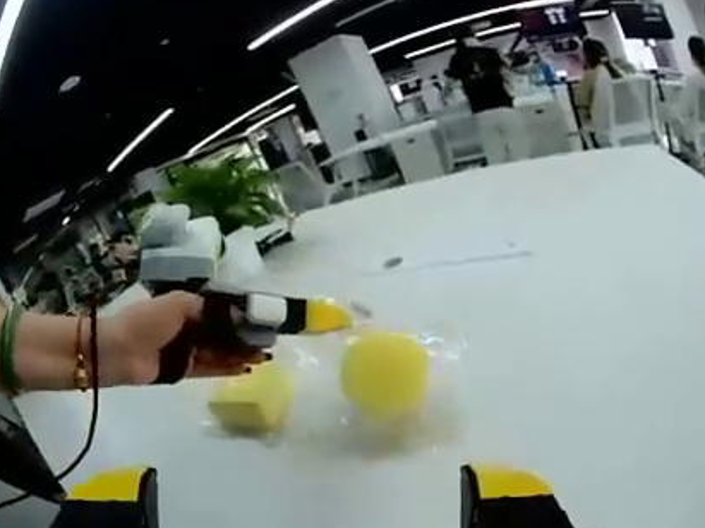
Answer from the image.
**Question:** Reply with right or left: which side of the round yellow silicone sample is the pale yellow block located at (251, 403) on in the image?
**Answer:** Left

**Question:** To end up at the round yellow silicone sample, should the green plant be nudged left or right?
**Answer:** Right

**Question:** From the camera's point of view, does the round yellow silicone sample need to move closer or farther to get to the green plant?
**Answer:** Farther

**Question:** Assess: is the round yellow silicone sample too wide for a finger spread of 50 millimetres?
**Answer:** Yep

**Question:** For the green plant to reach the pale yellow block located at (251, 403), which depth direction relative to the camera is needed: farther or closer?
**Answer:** Closer

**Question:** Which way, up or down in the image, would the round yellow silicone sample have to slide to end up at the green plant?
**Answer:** Up

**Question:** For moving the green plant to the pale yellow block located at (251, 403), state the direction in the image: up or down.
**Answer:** Down

